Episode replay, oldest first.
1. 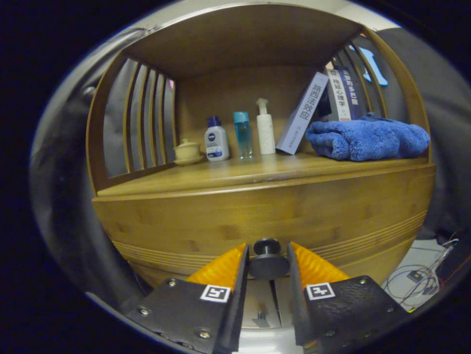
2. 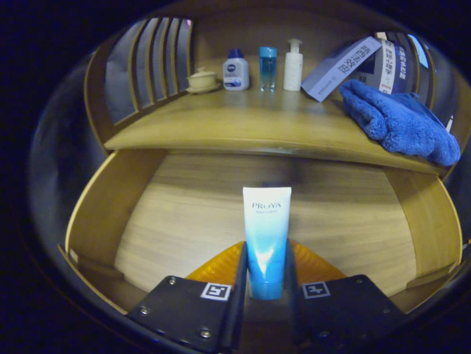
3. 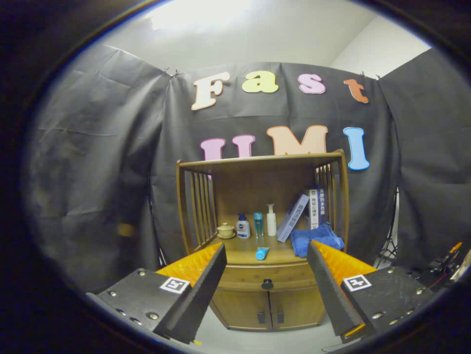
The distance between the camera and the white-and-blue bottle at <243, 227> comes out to 29.6 in.
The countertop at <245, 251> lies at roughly 23.0 in from the camera.
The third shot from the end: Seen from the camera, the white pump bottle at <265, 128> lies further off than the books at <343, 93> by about 6.7 in.
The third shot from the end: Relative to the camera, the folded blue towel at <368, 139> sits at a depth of 5.8 in.
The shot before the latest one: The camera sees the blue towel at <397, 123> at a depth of 3.8 in.
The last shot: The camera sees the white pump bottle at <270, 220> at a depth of 29.9 in.
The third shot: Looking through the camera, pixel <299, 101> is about 34.1 in away.
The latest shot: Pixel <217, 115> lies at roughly 37.8 in from the camera.
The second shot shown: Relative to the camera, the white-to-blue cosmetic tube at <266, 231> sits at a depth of 4.5 in.
